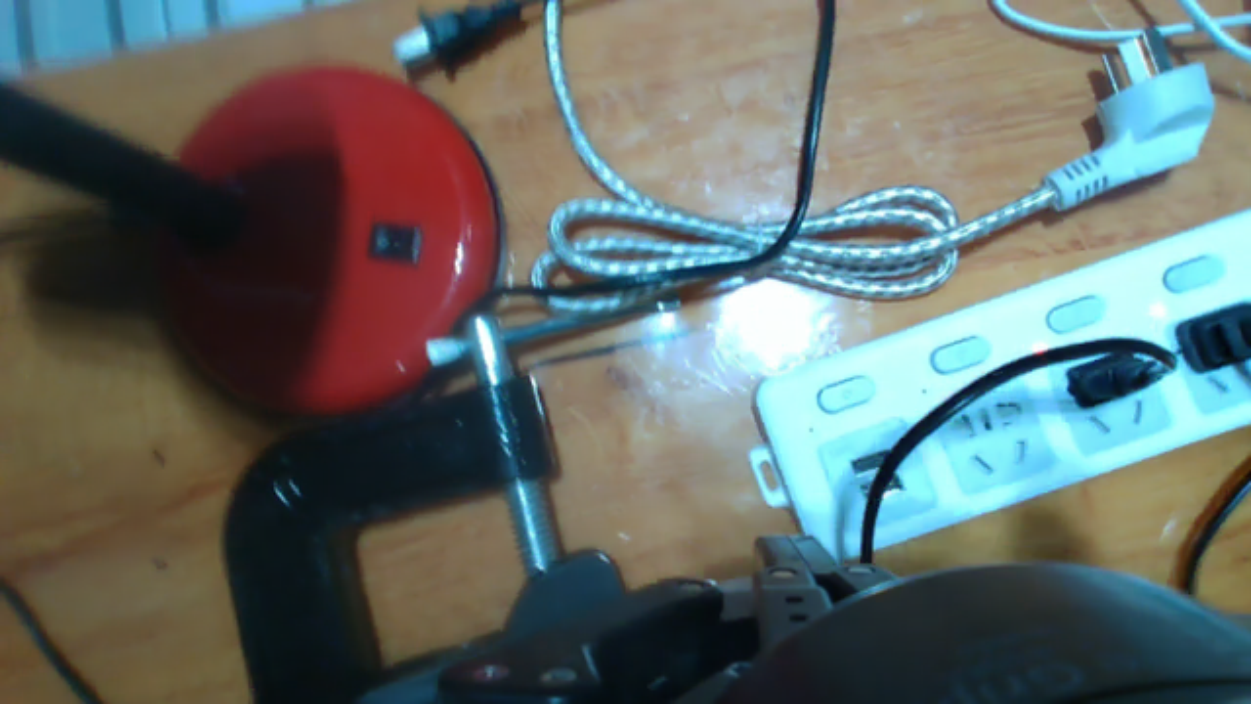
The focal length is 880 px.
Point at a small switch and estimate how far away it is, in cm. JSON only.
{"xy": [966, 352], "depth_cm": 31.4}
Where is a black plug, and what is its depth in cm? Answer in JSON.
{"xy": [1119, 374], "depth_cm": 29.8}
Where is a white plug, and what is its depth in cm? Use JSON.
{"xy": [1158, 110], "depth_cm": 31.3}
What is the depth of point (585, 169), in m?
0.37
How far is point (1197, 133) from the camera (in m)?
0.32
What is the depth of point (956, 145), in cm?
35.2
